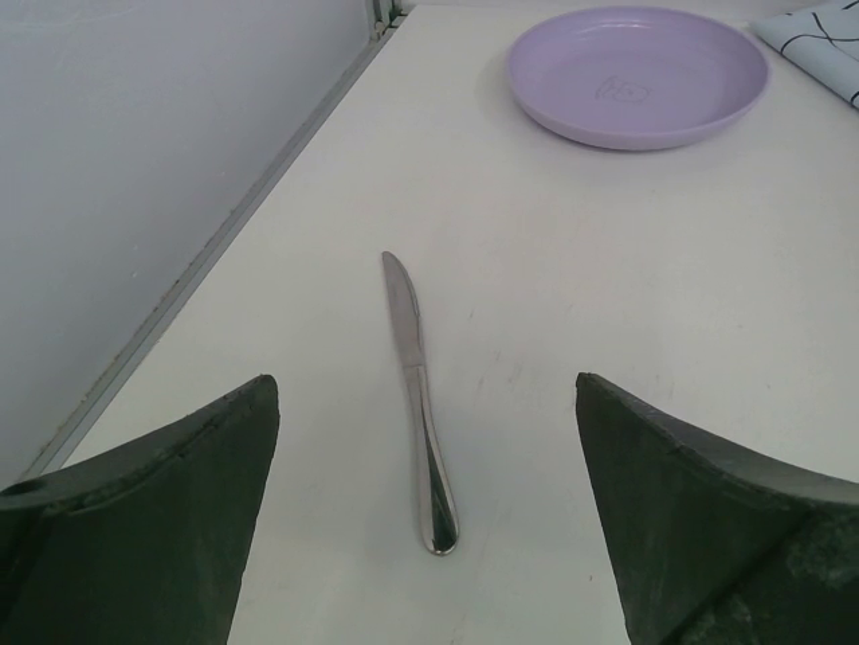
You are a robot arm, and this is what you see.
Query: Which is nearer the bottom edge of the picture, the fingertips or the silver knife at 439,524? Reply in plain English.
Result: The silver knife at 439,524 is nearer the bottom of the picture than the fingertips.
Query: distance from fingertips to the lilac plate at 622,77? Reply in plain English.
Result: Roughly 39.9 cm.
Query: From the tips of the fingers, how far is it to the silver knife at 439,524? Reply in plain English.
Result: Something like 11.2 cm.
